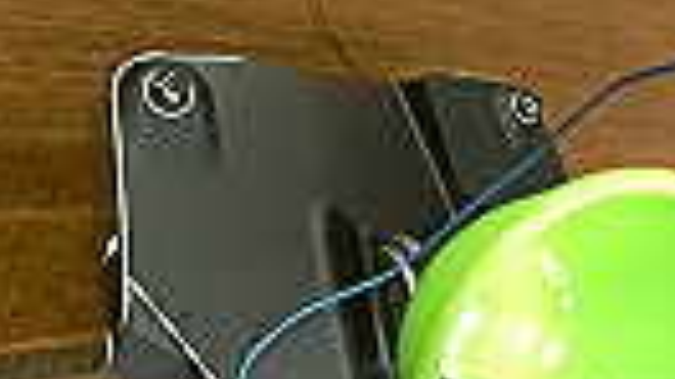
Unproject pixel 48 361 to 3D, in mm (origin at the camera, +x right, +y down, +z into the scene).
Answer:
(-390, 232, 612)

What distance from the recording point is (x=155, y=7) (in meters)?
0.786

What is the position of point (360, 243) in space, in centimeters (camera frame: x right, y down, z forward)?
(2.3, 5.4, 47.1)

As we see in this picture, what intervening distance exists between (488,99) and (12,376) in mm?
799

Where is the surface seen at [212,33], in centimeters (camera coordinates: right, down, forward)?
(-22.2, -27.7, 81.0)

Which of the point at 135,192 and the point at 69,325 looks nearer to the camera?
the point at 135,192

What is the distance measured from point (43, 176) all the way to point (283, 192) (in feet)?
1.238

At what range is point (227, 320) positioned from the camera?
0.434 m

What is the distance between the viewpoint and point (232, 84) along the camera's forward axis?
0.542 metres

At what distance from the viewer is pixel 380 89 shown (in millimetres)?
719

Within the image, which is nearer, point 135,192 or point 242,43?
point 135,192

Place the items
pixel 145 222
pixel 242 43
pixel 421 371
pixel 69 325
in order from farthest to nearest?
pixel 242 43 > pixel 69 325 > pixel 145 222 > pixel 421 371

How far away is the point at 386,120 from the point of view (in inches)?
27.14

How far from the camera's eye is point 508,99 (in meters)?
0.755

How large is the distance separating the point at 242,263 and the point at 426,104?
37.7 centimetres

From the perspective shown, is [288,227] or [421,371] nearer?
[421,371]

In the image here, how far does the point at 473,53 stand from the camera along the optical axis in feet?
3.281

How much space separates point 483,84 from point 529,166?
149 mm

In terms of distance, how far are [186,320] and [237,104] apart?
9.66 inches

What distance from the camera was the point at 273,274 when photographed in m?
0.468

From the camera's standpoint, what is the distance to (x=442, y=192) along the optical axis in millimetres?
657

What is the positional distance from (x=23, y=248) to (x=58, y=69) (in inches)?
10.88

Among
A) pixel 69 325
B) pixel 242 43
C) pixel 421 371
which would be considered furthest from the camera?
pixel 242 43
